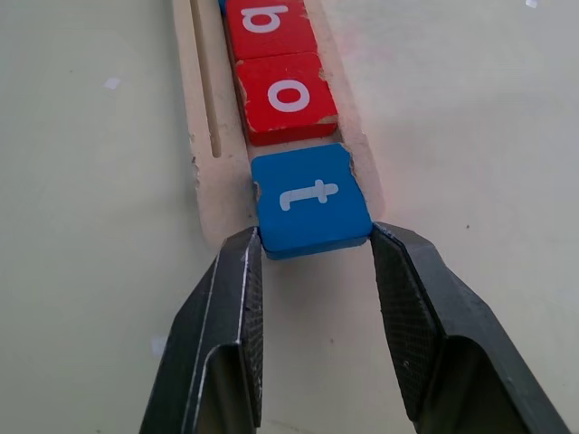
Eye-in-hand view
Would you say the spot at pixel (230, 239) or the spot at pixel (246, 418) is farther from the camera?

The spot at pixel (230, 239)

i need the depth for the spot at pixel (530, 279)
Roughly is fine.

Roughly 11 cm

How far does the camera sit from the spot at pixel (277, 306)? Roughly is fine.

Roughly 11 cm

Report the point-to-point distance between the spot at pixel (258, 166) and the spot at pixel (277, 306). Roughly is fine.

Roughly 4 cm

